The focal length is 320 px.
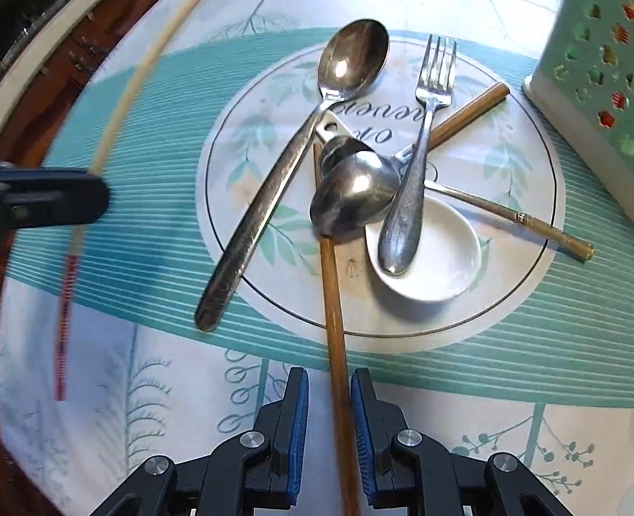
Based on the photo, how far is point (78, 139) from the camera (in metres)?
0.21

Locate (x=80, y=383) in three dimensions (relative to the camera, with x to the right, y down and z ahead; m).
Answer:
(-0.144, 0.069, 0.141)

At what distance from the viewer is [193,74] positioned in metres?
0.19

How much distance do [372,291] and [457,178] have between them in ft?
0.22

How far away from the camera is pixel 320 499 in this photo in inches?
4.14

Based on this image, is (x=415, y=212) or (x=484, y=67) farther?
(x=484, y=67)

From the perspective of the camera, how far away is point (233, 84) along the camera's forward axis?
17.9cm

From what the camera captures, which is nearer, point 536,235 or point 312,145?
point 536,235

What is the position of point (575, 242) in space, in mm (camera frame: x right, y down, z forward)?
(119, -13, 112)

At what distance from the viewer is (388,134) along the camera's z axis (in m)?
0.14

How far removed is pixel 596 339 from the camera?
0.10m

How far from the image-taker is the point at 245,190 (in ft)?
0.49

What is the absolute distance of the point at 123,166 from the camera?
0.18m

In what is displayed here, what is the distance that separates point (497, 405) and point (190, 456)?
0.454ft

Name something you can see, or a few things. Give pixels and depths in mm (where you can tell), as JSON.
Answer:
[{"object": "free tabletop", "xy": [578, 497]}, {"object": "spoons", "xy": [350, 192], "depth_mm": 120}, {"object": "brown chopstick", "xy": [337, 310], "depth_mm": 124}]

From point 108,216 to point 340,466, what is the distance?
0.19 m

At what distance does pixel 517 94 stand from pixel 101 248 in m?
0.27

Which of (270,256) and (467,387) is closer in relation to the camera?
(467,387)
